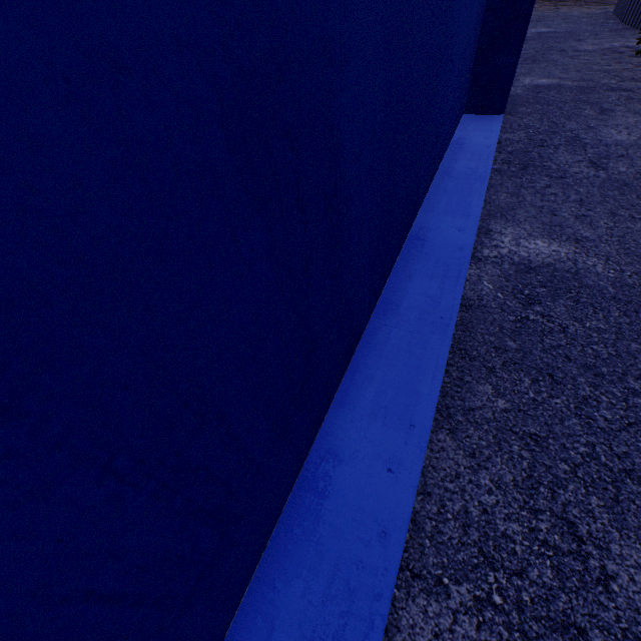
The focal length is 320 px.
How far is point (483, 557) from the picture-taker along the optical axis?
124 centimetres

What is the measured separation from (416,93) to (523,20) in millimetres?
3308

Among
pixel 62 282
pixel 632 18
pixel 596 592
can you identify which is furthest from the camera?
pixel 632 18

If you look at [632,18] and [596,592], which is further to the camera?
[632,18]

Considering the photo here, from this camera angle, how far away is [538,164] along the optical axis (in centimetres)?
331

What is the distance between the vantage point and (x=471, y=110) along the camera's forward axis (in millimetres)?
4332

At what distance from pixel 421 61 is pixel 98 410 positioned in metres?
2.07

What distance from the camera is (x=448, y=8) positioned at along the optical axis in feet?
6.35

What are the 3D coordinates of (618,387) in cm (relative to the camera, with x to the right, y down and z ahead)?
(153, 34, 164)

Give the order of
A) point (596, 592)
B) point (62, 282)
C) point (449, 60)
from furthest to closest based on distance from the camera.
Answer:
point (449, 60)
point (596, 592)
point (62, 282)

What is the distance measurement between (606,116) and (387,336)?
4549 millimetres

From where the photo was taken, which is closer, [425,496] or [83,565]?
[83,565]

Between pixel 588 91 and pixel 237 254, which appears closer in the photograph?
pixel 237 254

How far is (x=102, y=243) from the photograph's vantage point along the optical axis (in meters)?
0.42

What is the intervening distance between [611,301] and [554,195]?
137cm

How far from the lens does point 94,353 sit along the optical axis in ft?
1.45

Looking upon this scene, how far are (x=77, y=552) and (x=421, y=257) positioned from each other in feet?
7.84

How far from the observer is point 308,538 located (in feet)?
4.27

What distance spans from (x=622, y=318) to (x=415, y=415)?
4.77ft

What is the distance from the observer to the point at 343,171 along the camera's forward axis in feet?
3.53

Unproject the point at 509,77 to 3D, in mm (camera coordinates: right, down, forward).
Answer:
(2325, -2991, 3947)

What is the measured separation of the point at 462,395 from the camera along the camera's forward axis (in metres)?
1.70

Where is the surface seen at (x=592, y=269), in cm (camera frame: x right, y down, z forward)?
(188, -35, 222)
